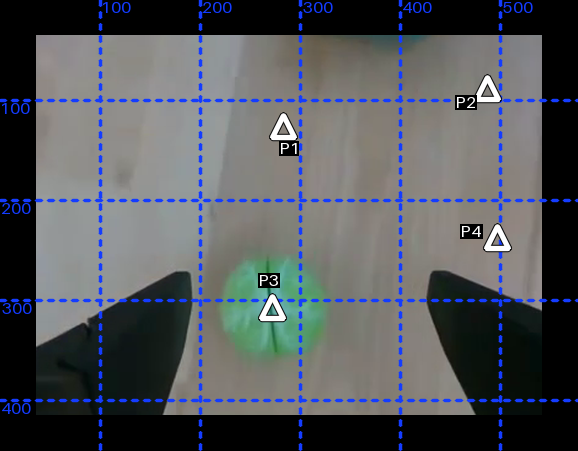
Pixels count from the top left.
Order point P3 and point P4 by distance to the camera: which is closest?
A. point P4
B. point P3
B.
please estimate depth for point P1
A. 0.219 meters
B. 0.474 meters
A.
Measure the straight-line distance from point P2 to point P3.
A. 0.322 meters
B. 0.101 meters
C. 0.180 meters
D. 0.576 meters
C.
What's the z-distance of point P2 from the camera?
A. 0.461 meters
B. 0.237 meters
B.
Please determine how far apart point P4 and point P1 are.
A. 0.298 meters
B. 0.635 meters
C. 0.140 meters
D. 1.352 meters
C.
